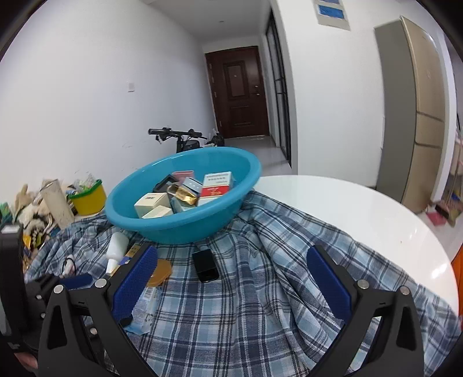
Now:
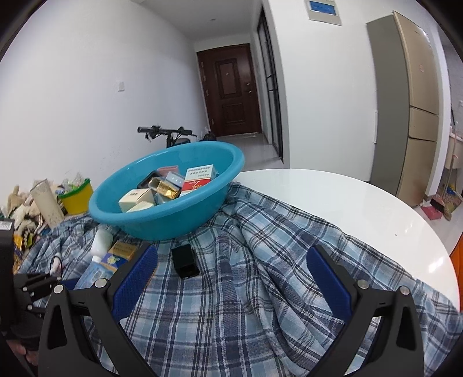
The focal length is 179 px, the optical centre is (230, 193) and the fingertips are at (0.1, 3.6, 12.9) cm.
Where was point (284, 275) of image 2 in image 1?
[301, 279]
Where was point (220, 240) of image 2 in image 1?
[240, 246]
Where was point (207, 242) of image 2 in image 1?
[226, 247]
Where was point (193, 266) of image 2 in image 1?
[213, 270]
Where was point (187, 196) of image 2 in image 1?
[210, 204]
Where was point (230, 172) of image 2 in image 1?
[249, 180]
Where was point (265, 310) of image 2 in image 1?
[283, 311]
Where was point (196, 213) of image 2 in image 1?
[216, 219]
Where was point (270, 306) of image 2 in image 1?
[288, 307]
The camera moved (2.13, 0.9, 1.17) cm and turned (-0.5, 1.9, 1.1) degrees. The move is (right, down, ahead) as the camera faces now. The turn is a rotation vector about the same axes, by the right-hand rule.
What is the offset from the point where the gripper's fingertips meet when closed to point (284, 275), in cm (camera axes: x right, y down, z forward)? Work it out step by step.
Same point in image 1: (301, 279)
Lens distortion: too large to triangulate
Depth by eye ≈ 17.6 cm
Right of the camera ≈ 6.0 cm
Down from the camera ≈ 9.0 cm
From the fingertips = (right, down, depth) − fingertips = (6.0, 9.0, 17.6) − (0.1, 3.6, 12.9) = (5.9, 5.4, 4.7) cm
If I closed now, would that point be between the fingertips? no
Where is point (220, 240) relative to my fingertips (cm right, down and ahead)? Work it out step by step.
Same point in image 1: (240, 246)
Lens distortion: small
With the camera's turn undone = (240, 246) rotated by (0.5, -1.9, -1.1) degrees = (235, 244)
Parallax in x = 235 − 220 = 15 px
Pixels from centre = 235 − 230 = 5 px
Depth = (focal length × move right − pixels from centre × move ahead) / parallax = (179 × 2.13 − 5 × 1.17) / 15 = (381.27 − 5.85) / 15 = 375.42 / 15 = 25.0 cm
Right of the camera = (x − centre x) × depth / focal length = (220 − 230) × 25.0 / 179 = -1.4 cm
Down from the camera = (y − centre y) × depth / focal length = (240 − 193) × 25.0 / 179 = 6.6 cm
From the fingertips = (right, down, depth) − fingertips = (-1.4, 6.6, 25.0) − (0.1, 3.6, 12.9) = (-1.5, 3.0, 12.1) cm
If I closed now, would that point be between the fingertips? no
